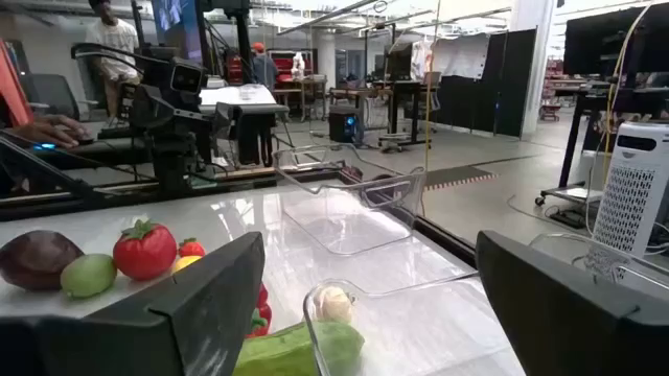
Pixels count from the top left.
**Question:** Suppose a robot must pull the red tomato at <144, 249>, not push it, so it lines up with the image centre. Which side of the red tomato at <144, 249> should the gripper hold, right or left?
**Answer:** right

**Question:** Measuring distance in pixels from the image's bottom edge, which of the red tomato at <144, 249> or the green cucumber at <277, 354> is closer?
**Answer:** the green cucumber

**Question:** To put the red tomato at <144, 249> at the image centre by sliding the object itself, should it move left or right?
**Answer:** right

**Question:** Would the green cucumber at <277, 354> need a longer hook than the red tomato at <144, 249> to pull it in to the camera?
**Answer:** no

